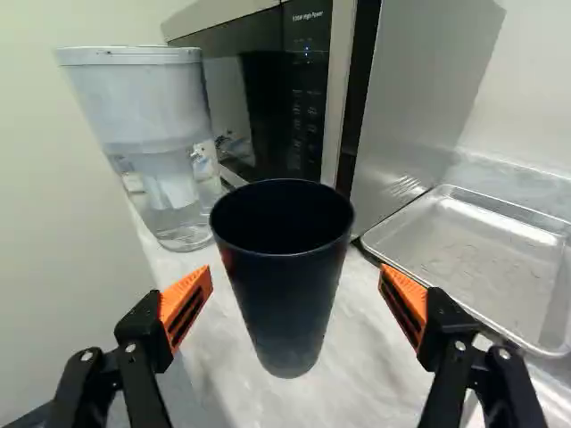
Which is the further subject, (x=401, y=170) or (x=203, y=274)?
(x=401, y=170)

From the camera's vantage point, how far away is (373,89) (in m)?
0.19

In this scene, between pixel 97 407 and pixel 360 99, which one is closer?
pixel 97 407

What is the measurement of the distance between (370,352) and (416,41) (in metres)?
0.31

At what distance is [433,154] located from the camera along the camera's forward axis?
0.37 meters

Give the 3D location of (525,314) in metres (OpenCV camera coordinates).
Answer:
(0.270, 0.105, 0.237)

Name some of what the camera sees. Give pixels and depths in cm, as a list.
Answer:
- counter (366,365): 20.7 cm

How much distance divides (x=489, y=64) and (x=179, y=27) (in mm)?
575

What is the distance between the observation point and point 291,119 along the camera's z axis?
236 millimetres

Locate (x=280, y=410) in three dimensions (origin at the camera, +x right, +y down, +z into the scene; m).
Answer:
(-0.011, 0.161, 0.181)

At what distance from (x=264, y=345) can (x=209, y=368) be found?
9.2cm

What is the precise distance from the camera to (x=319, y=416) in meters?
0.18

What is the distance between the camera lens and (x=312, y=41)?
17.7 cm

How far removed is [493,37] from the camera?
1.015 feet

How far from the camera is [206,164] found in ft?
0.96

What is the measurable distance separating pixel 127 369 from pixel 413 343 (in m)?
0.15

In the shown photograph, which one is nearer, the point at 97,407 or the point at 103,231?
the point at 97,407

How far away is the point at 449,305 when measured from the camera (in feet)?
0.39
